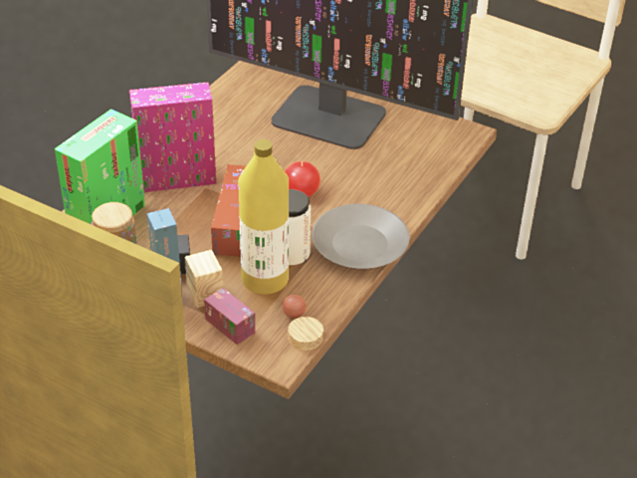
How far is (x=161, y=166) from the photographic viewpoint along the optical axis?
2353 millimetres

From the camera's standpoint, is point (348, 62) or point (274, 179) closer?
point (274, 179)

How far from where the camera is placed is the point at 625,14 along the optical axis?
4.320m

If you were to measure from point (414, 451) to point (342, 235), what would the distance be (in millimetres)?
737

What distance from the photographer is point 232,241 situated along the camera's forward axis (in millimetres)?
2223

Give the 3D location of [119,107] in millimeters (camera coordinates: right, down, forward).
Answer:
(-645, -428, 3820)

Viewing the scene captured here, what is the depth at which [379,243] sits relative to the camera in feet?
7.477

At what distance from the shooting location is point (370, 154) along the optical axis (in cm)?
249.6

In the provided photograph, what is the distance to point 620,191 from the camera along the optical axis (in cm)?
354.4

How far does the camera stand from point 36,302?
1.668m

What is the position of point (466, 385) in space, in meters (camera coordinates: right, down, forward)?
(0.371, 0.368, 2.952)

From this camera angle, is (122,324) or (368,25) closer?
(122,324)

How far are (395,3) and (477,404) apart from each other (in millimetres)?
1074

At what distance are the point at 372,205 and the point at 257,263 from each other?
1.051 feet

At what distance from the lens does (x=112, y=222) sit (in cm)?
209.9

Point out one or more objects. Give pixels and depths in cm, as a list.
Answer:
- plate [360, 236]: 229.3 cm
- monitor [349, 57]: 246.1 cm

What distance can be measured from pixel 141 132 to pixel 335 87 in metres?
0.465

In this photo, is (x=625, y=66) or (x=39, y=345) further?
(x=625, y=66)
